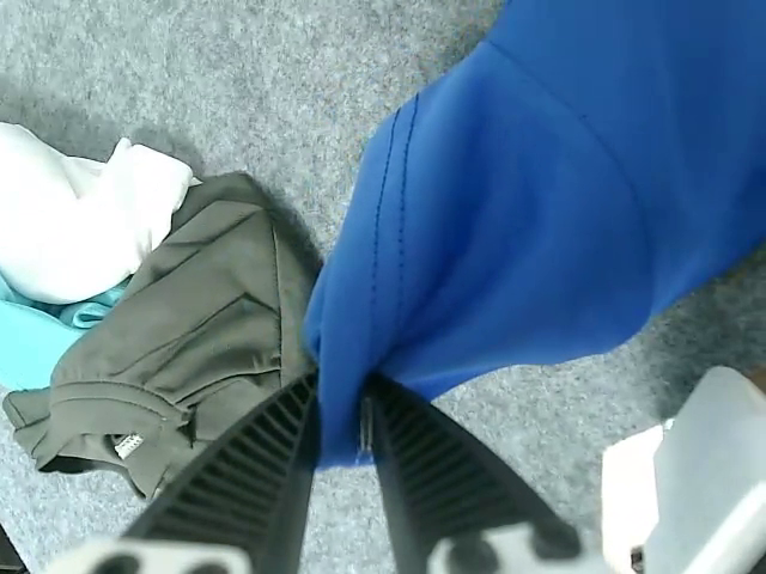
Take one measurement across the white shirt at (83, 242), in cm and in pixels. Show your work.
Real span ≈ 7.1 cm
Edges: (76, 302), (94, 162)
Apparent span = √((94 − 76)² + (302 − 162)²) = 141 px
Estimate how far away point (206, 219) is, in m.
0.237
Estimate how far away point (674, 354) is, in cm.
18.5
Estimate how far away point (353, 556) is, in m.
0.274
